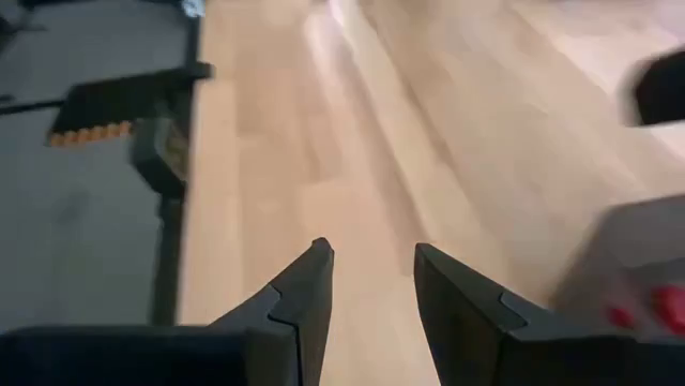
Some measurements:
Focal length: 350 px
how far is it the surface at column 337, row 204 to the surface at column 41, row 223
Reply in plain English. They're about 181.1 centimeters apart.
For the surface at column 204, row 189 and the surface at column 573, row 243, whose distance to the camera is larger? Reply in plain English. the surface at column 204, row 189
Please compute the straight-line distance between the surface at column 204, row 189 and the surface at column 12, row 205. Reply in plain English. Somewhere around 190.7 centimeters.
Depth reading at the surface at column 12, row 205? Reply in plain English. 159.0 centimeters or so.
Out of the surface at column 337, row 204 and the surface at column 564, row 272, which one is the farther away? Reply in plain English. The surface at column 337, row 204 sits farther back.
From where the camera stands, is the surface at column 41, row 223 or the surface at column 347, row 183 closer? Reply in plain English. The surface at column 347, row 183 is closer.
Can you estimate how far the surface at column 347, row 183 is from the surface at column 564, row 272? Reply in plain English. Straight line: 17.3 centimeters.
